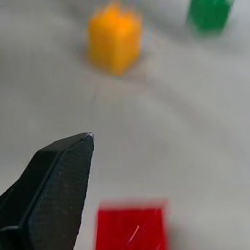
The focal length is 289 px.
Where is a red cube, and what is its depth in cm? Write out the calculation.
Position in the image: (133, 242)
Edges: (94, 245), (167, 242)
Size in the image = √((167 − 94)² + (245 − 242)²) = 73 px
Real size ≈ 3.1 cm
Depth = focal length × real size ÷ size in the image = 289 × 3.1 ÷ 73 = 12.3 cm
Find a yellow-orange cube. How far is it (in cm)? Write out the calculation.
Position in the image: (114, 36)
Edges: (87, 38), (141, 38)
Size in the image = 141 − 87 = 54 px
Real size ≈ 4.3 cm
Depth = focal length × real size ÷ size in the image = 289 × 4.3 ÷ 54 = 23.0 cm
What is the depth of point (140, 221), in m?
0.129
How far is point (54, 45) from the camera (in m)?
0.239
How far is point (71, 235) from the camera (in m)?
0.078
